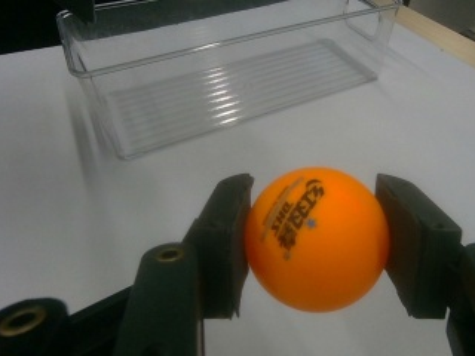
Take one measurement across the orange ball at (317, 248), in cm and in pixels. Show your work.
Actual size ≈ 3.5 cm
Edge pixels: (317, 168), (317, 310)
Size in the image = 310 - 168 = 142 px
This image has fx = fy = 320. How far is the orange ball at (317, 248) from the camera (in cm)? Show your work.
Depth = focal length * actual size / size in the image = 320 * 3.5 / 142 = 7.9 cm
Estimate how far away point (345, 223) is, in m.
0.076
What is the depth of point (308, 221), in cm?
7.6
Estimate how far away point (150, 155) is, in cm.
24.6
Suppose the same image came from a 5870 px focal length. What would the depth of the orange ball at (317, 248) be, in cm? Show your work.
Depth = focal length * actual size / size in the image = 5870 * 3.5 / 142 = 144.7 cm
